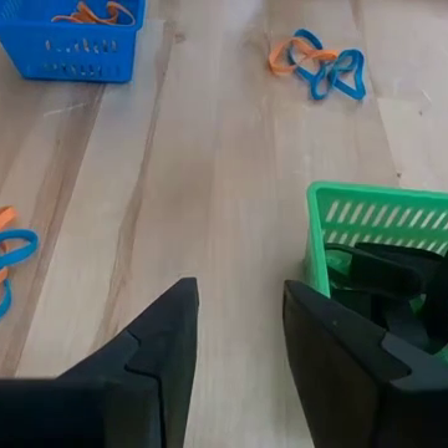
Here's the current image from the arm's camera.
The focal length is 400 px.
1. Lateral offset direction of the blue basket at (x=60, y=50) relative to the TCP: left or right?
left
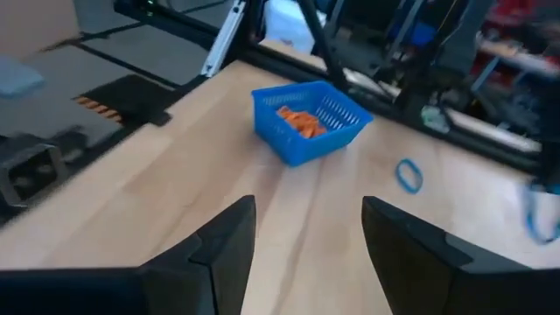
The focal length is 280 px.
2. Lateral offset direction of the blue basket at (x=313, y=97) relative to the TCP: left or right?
right
